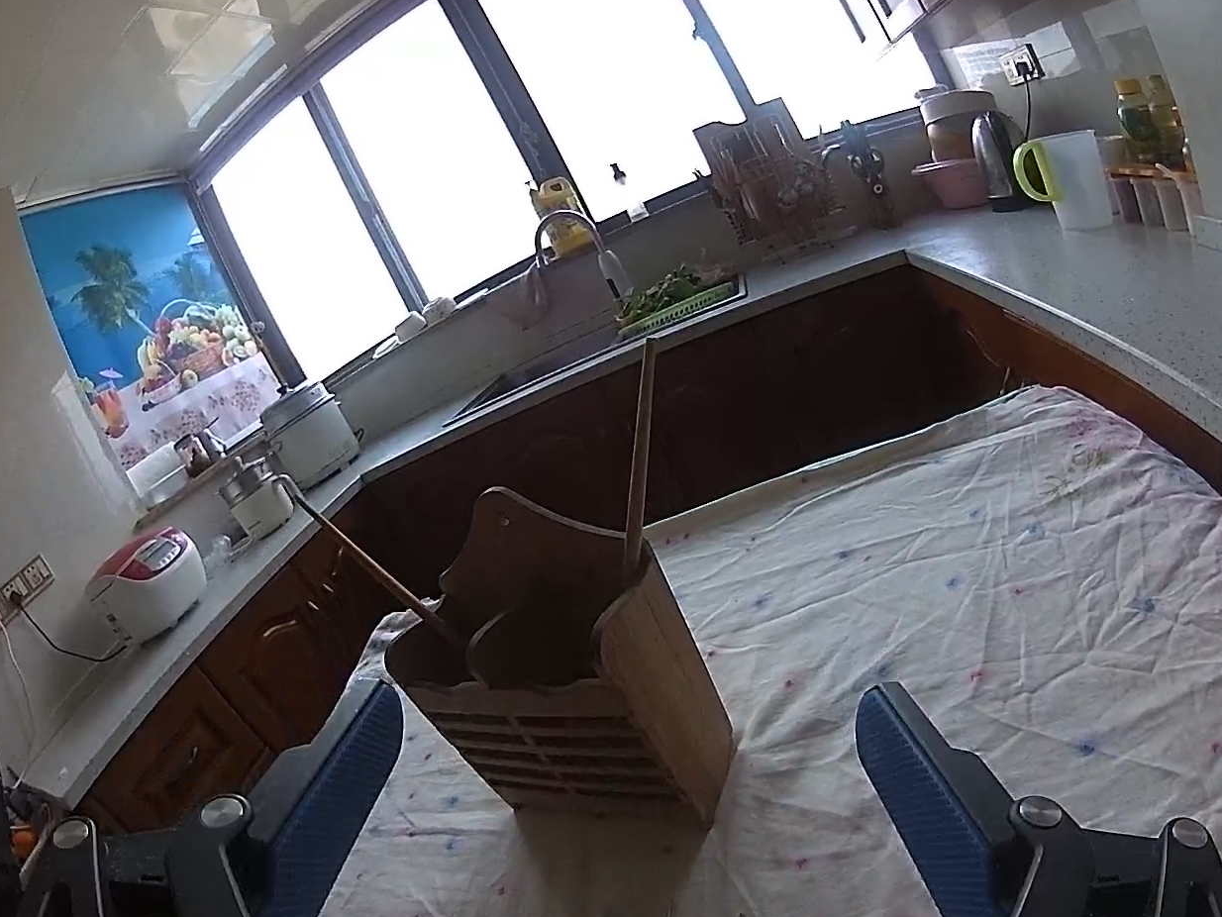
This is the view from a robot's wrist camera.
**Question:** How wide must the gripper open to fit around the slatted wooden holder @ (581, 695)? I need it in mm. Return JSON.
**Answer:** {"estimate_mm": 168}

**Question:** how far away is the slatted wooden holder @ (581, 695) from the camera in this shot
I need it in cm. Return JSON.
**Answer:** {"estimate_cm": 25.3}

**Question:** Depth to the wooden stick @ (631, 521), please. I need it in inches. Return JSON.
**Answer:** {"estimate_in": 10.6}

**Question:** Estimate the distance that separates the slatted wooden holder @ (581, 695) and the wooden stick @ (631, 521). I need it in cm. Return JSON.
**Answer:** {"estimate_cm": 7.9}

